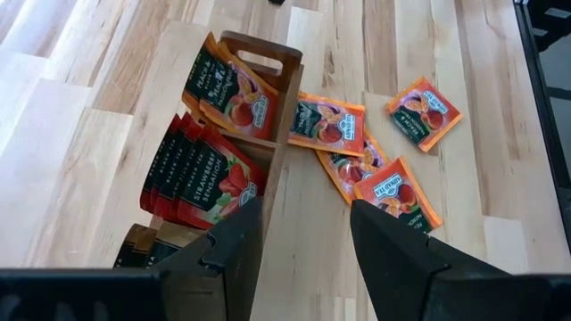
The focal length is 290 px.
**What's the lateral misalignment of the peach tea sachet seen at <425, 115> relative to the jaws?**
Right 139 millimetres.

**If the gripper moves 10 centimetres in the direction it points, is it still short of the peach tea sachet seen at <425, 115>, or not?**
Yes.

